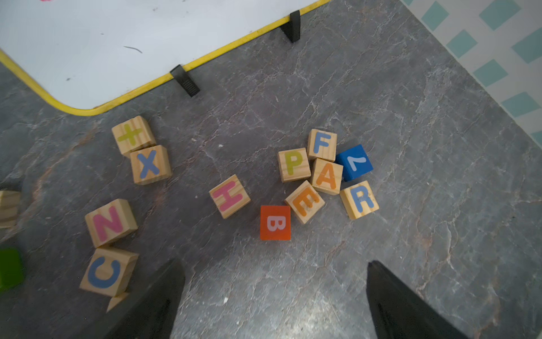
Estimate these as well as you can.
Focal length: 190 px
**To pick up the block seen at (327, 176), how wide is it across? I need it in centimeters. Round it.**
3

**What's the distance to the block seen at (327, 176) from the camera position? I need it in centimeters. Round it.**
20

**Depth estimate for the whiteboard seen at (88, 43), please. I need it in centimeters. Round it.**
15

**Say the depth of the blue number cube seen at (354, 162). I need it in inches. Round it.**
8

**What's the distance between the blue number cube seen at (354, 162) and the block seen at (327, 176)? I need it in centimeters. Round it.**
4

